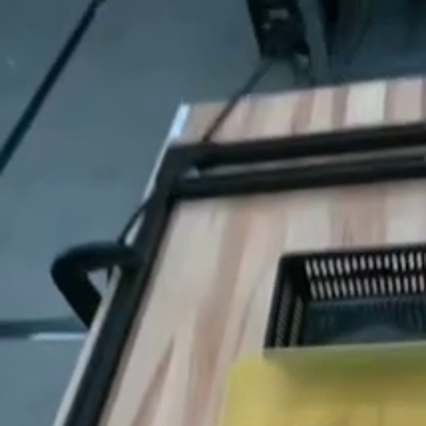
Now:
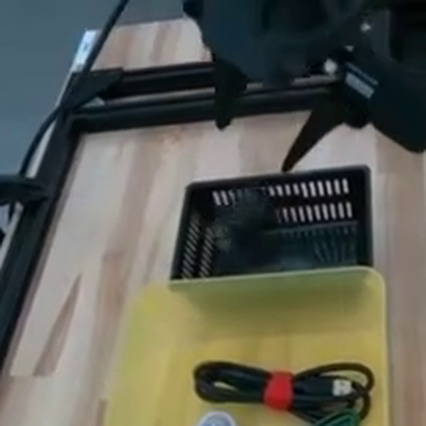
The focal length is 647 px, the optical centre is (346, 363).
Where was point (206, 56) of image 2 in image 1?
[295, 130]
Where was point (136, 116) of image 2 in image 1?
[229, 187]
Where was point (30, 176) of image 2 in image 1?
[128, 243]
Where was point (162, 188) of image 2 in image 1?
[254, 256]
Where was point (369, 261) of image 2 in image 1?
out of view
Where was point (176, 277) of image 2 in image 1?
[269, 345]
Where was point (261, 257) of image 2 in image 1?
[352, 326]
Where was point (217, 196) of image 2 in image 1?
[309, 265]
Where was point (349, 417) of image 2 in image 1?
out of view
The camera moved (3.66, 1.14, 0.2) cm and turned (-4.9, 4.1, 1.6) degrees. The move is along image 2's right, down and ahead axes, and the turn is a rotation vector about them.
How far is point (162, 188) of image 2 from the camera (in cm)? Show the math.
In image 1: (254, 256)
Lens distortion: small
With the camera's turn undone = (254, 256) rotated by (4.9, -4.1, -1.6) degrees = (200, 200)
Disparity in x = 200 - 162 = 38 px
Pixels from centre = 200 - 346 = -146 px
Depth = (focal length * move right - pixels from centre * move ahead) / disparity = (647 * 3.66 - (-146) * 0.2) / 38 = (2368.02 - (-29.2)) / 38 = 2397.22 / 38 = 63.1 cm
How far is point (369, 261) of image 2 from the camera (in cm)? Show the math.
In image 1: out of view, so can't triangulate
Depth by eye: about 49.8 cm
